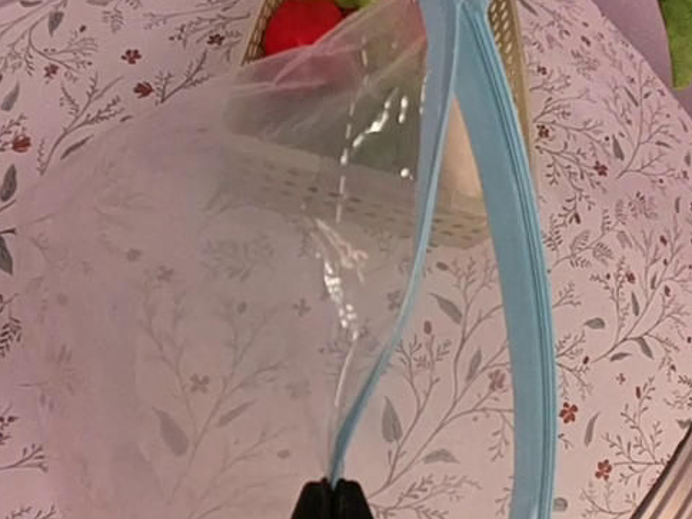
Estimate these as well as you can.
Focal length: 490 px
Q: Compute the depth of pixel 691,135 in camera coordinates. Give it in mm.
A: Roughly 536 millimeters.
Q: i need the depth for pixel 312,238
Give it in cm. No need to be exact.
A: 32 centimeters or so.
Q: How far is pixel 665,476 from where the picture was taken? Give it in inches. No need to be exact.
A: 14 inches from the camera.
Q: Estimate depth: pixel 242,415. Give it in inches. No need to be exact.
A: Around 12 inches.
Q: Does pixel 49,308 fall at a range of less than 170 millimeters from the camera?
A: no
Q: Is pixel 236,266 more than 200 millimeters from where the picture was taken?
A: yes
